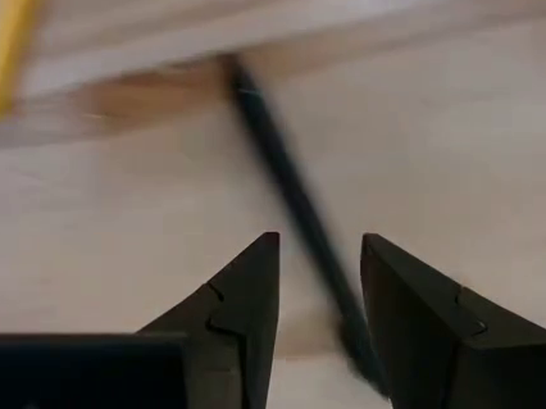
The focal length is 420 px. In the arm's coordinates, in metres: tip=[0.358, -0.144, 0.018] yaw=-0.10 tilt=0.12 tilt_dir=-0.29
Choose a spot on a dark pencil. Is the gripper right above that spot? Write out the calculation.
Dark pencil: at (292, 203)
Going straight down, the gripper lands at: (310, 208)
Gap right in the image: about -0.005 m
Gap up in the image: about 0.002 m
Image right, in the arm's axes = (cos(yaw), sin(yaw)) = (cos(-0.10), sin(-0.10)) = (0.995, -0.100)
Image up, in the arm's axes = (-sin(yaw), cos(yaw)) = (0.100, 0.995)
Move = gap right * image right + gap up * image up = -0.005 * (0.995, -0.100) + 0.002 * (0.100, 0.995) = (-0.005, 0.002) m
New position = tip + move = (0.358, -0.144) + (-0.005, 0.002) = (0.353, -0.142) m
Distance to move = sqrt((-0.005)^2 + 0.002^2) = 0.005 m
Lined up (within 0.02 m)? 0.005 < 0.02, so yes
